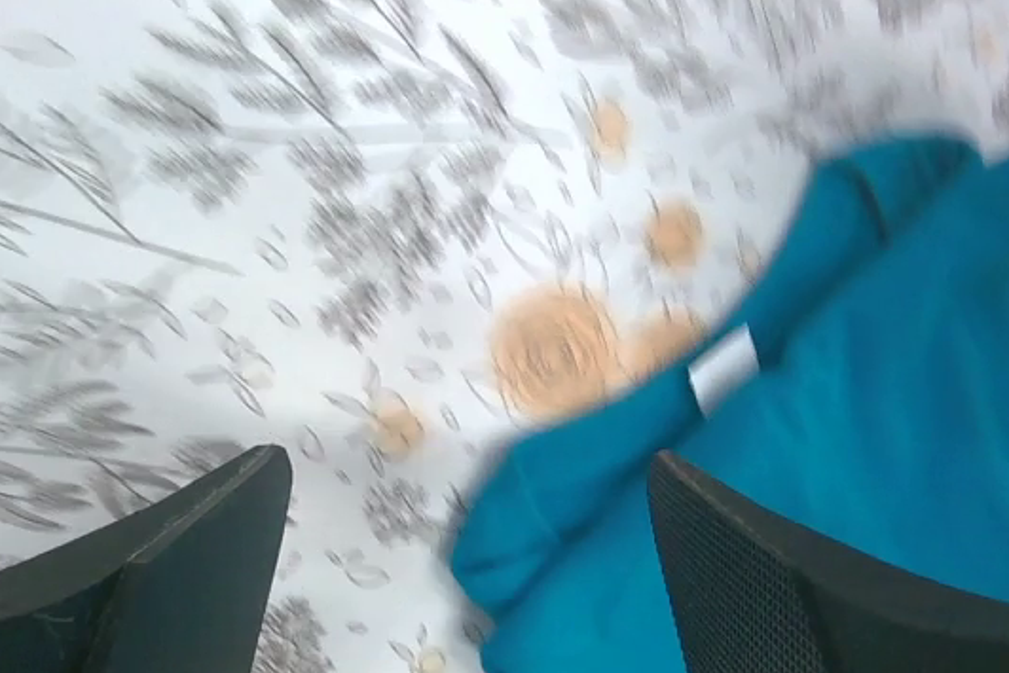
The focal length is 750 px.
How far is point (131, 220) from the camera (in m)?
0.178
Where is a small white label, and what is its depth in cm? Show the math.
Pixel: (725, 366)
Opposite edges: (709, 351), (738, 386)
Span in pixels = √((738 − 709)² + (386 − 351)²) = 45 px
Physical span ≈ 1.4 cm
Depth = focal length × physical span ÷ span in pixels = 750 × 1.4 ÷ 45 = 23.3 cm
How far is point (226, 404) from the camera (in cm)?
18.6
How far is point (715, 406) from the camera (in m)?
0.221
